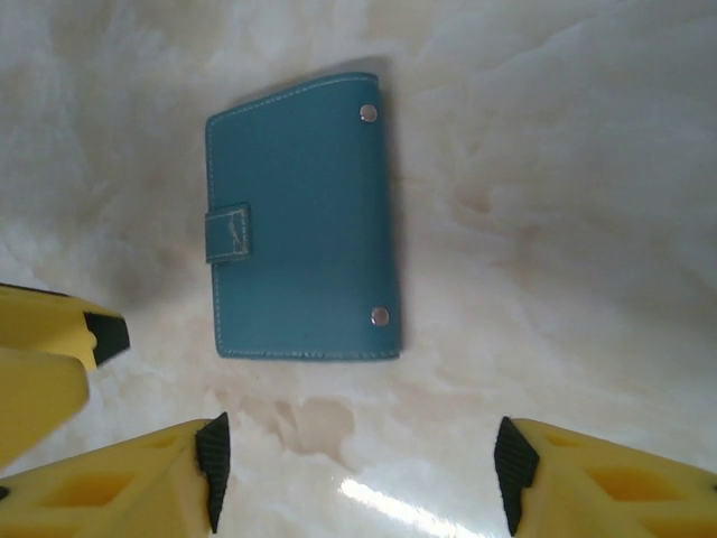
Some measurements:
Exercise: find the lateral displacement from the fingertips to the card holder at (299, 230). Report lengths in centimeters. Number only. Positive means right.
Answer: -2.2
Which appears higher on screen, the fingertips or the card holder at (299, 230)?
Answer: the card holder at (299, 230)
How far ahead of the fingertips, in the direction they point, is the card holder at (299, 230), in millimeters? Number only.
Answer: 86
